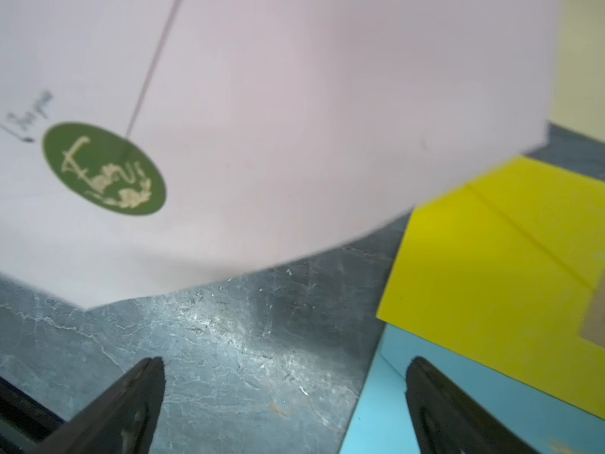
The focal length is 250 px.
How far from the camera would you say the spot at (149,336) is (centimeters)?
16.2
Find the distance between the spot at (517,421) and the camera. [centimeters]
14.7
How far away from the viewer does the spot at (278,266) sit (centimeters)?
16.0
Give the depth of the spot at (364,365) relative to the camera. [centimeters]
15.3
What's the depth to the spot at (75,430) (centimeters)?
5.8
